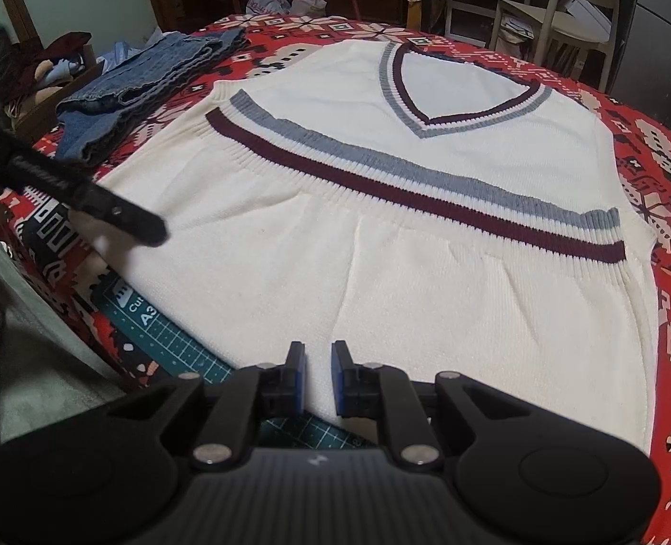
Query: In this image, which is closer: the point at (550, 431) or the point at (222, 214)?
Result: the point at (550, 431)
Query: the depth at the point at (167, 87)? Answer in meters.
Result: 0.338 m
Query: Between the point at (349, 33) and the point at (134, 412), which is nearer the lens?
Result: the point at (134, 412)
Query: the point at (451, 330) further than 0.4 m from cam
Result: no
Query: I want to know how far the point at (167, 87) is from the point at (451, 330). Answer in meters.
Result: 0.390 m
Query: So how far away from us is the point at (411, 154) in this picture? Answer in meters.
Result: 0.251 m
